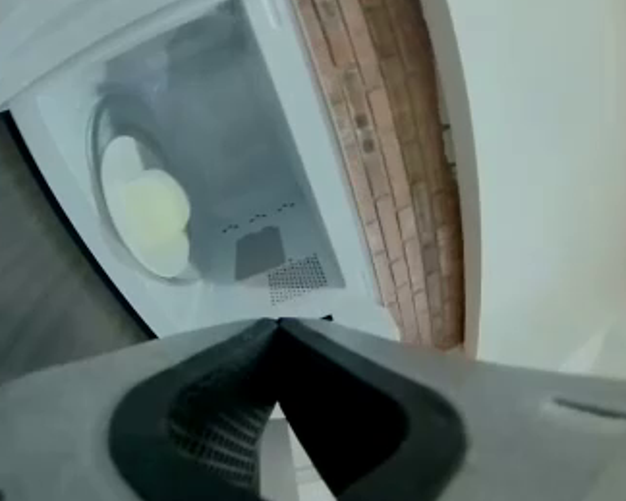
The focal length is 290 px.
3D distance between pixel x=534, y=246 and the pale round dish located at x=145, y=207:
116.3 cm.
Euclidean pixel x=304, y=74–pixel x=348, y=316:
25.2 cm.
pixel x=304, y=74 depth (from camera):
18.4 cm.
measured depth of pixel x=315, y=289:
31.9 cm.
